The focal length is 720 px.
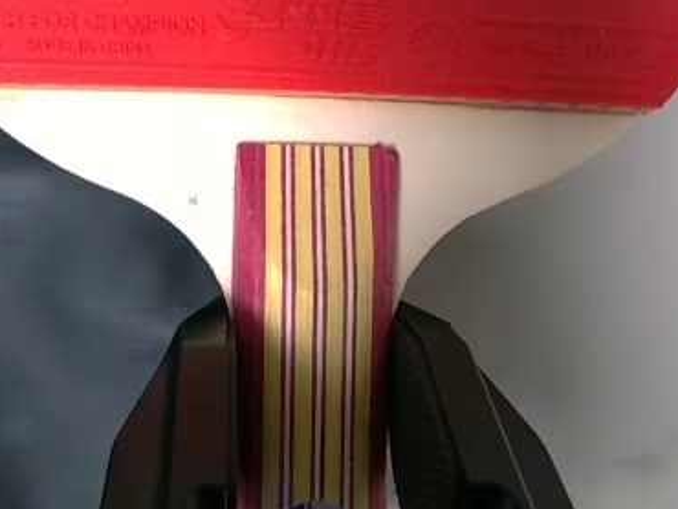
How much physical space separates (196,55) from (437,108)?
3.9 cm

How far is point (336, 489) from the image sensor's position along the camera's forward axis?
0.399 feet

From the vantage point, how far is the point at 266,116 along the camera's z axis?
0.117 meters

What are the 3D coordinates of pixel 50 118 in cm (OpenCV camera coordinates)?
(-4.6, -2.2, 11.2)

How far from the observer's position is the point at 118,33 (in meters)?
0.109

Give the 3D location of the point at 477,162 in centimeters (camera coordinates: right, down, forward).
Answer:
(2.3, -1.5, 12.3)

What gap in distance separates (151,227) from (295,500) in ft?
0.283

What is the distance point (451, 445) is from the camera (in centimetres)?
9.5

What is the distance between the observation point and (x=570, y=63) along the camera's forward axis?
0.119 meters

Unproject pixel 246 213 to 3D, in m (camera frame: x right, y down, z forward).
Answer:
(-0.015, -0.007, 0.117)

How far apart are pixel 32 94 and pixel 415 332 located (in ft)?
0.234

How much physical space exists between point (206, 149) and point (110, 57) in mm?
20

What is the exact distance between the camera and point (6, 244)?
0.590 ft

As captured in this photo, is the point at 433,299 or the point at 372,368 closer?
the point at 372,368

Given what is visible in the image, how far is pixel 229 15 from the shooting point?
11.0 cm

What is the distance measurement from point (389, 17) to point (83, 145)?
5.2cm

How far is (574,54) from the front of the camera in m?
0.119

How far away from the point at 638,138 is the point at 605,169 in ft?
0.034

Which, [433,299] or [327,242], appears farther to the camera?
[433,299]

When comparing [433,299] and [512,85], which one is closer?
[512,85]

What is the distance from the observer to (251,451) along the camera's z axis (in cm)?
11.7
